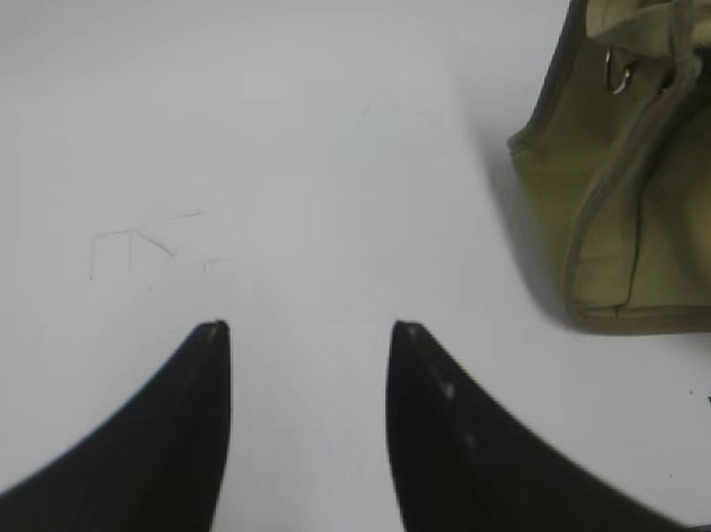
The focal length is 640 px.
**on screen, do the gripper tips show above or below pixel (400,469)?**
above

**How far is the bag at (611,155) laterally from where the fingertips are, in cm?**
right: 15 centimetres

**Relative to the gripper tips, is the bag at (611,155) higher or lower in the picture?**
higher

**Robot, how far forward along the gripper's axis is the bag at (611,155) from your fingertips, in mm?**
211 millimetres

